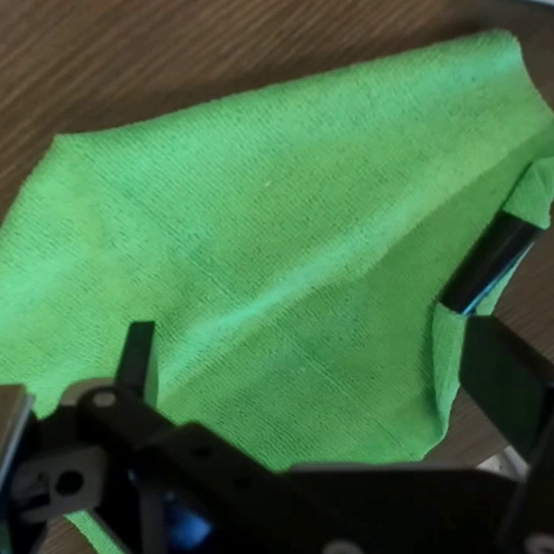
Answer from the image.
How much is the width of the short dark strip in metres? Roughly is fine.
0.02
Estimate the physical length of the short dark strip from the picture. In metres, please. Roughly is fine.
0.05
